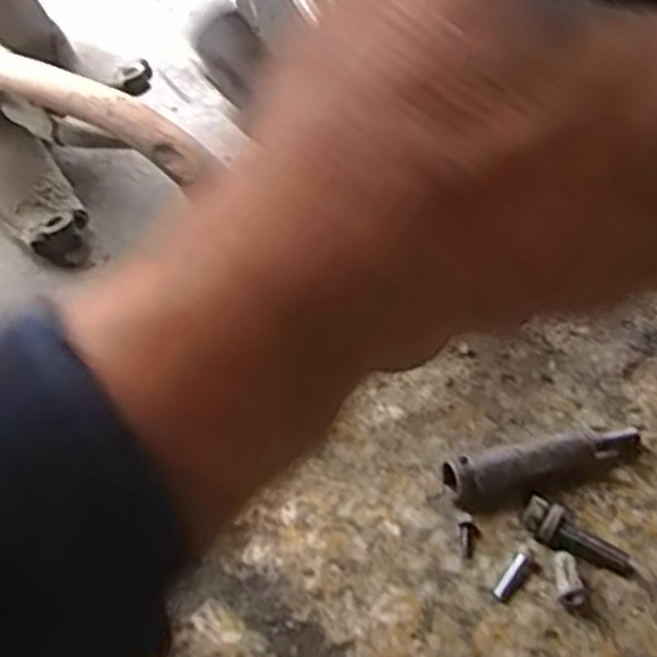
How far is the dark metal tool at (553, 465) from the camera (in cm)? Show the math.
Opposite edges: (445, 486), (641, 438)
Real span across the view ≈ 10.8 cm
Span in the image = sqrt((641 - 445)^2 + (486 - 438)^2) = 202 px
Focal length ≈ 850 px
Depth = focal length * real span / span in the image = 850 * 10.8 / 202 = 45.4 cm
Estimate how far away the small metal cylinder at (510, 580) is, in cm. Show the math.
Opposite edges: (529, 553), (497, 600)
Real span across the view ≈ 2.7 cm
Span in the image = sqrt((529 - 497)^2 + (600 - 553)^2) = 57 px
Depth = focal length * real span / span in the image = 850 * 2.7 / 57 = 40.3 cm
